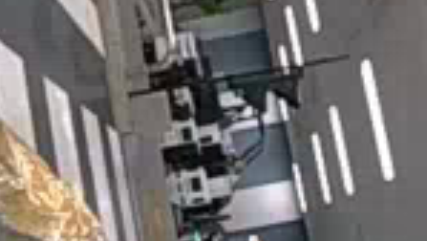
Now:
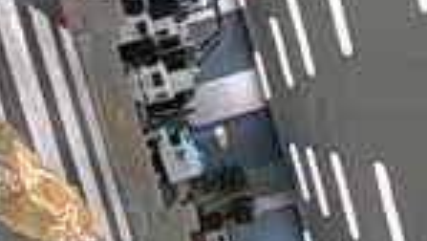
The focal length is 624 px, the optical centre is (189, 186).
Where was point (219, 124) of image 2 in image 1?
[252, 232]
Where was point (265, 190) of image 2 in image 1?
out of view
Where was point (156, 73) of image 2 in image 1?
[195, 177]
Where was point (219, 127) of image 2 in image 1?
[252, 235]
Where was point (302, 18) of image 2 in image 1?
[344, 138]
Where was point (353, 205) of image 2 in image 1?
out of view
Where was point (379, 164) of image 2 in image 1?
out of view
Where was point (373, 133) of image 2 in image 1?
out of view
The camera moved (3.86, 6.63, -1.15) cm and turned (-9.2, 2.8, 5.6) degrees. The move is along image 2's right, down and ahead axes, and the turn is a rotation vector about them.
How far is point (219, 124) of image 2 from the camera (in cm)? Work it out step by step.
Same point in image 1: (252, 232)
Lens distortion: small
Corrected for the turn = (252, 232) rotated by (9.2, -2.8, -5.6) degrees = (221, 127)
Disparity in y = 127 - 124 = 3 px, too small to triangulate
Estimated depth ≈ 1321.7 cm
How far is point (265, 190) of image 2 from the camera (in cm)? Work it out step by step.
Same point in image 1: out of view, so can't triangulate
Estimated depth ≈ 1311.2 cm
